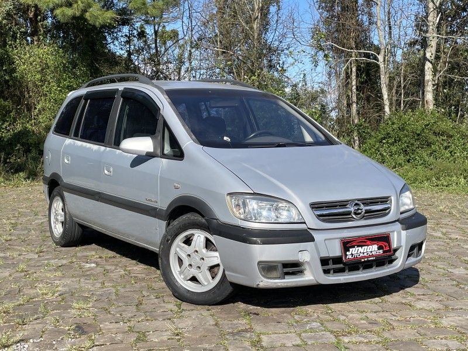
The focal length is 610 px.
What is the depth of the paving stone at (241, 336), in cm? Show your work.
Edges: (225, 336), (256, 336)
True span ≈ 21.4 cm
Apparent span = 256 - 225 = 31 px
Distance = focal length × true span / apparent span = 610 × 21.4 / 31 = 421.1 cm
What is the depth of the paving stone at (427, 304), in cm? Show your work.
Edges: (412, 303), (443, 307)
True span ≈ 25.0 cm
Apparent span = √((443 - 412)² + (307 - 303)²) = 31 px
Distance = focal length × true span / apparent span = 610 × 25.0 / 31 = 491.9 cm
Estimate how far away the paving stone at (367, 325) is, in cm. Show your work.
Edges: (349, 324), (381, 324)
True span ≈ 23.1 cm
Apparent span = 381 - 349 = 32 px
Distance = focal length × true span / apparent span = 610 × 23.1 / 32 = 440.3 cm
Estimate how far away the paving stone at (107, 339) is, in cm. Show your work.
Edges: (94, 340), (120, 338)
True span ≈ 17.4 cm
Apparent span = √((120 - 94)² + (340 - 338)²) = 26 px
Distance = focal length × true span / apparent span = 610 × 17.4 / 26 = 408.2 cm
